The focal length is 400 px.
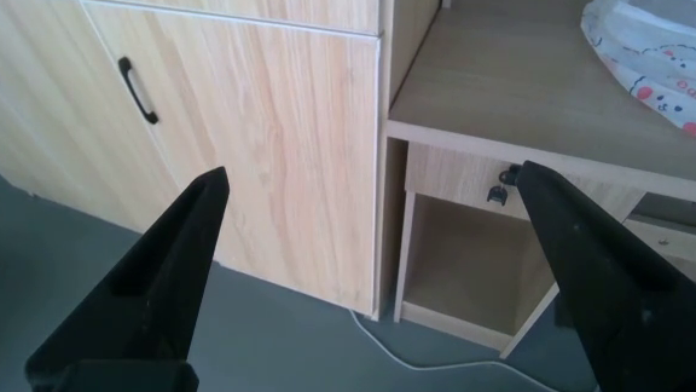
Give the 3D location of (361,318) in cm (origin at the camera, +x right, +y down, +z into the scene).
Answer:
(3.4, 30.8, 100.5)

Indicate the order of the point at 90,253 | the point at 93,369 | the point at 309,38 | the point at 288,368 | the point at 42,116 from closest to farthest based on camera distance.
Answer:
1. the point at 93,369
2. the point at 309,38
3. the point at 42,116
4. the point at 288,368
5. the point at 90,253

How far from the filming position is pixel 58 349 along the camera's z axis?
0.069 metres

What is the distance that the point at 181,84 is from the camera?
560 millimetres

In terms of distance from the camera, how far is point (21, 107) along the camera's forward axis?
0.761 meters

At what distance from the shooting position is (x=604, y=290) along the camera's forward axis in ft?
0.299

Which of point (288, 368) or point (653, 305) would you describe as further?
point (288, 368)

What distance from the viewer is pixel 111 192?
91.6 centimetres

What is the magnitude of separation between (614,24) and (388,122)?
0.970ft

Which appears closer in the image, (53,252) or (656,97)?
(656,97)

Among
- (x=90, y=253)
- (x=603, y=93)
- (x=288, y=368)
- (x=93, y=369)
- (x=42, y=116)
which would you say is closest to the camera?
(x=93, y=369)

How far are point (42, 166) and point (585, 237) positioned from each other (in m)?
1.164

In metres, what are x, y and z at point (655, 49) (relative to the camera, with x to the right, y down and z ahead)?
(0.355, -0.170, 0.469)

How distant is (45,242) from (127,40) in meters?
0.892

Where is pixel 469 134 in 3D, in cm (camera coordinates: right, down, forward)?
(14.5, -7.4, 48.1)

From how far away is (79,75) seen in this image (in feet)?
2.039

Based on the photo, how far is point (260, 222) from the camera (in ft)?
2.567

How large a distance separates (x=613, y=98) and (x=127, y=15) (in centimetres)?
63.2

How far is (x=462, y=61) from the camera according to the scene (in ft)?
1.875

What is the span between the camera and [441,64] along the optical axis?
56.6 cm

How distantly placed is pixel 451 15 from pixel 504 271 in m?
0.605

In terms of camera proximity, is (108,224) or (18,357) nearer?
(18,357)

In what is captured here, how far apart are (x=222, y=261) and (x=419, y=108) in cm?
68.7
